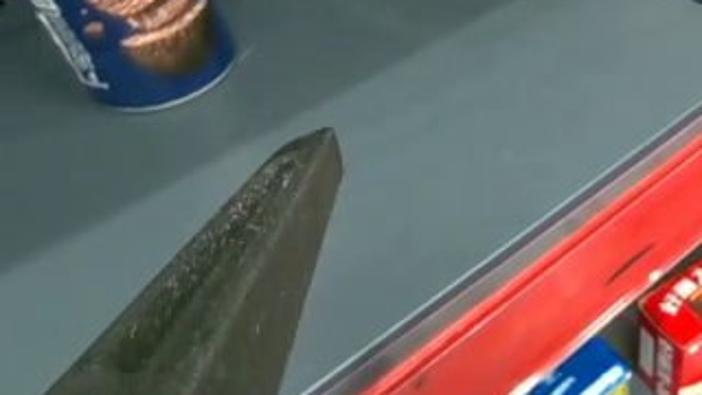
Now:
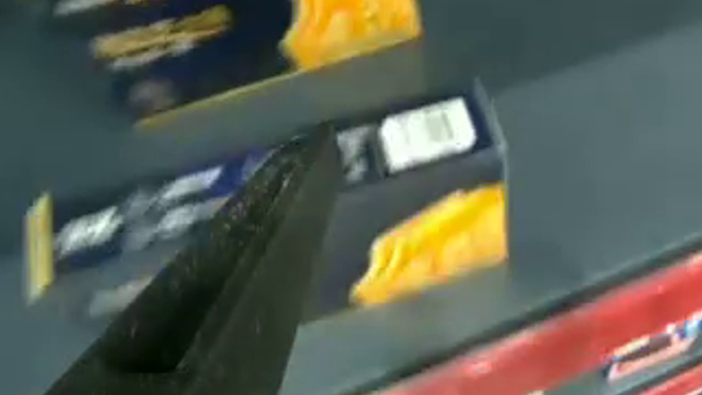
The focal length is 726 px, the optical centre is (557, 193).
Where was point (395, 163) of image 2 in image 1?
out of view
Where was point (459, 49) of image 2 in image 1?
out of view
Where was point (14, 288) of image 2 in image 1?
out of view
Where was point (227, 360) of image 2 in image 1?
on the gripper
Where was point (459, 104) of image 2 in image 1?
out of view
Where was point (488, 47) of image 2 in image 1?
out of view
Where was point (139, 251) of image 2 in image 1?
out of view
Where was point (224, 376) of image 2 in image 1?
on the gripper
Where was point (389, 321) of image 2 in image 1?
out of view
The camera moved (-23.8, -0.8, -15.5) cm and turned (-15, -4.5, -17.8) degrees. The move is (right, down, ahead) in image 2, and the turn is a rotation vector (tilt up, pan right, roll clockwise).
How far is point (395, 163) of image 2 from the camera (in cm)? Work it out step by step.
Match in image 1: out of view, so can't triangulate
Depth: about 23.7 cm
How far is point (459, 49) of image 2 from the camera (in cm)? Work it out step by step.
Match in image 1: out of view, so can't triangulate
Depth: about 39.7 cm
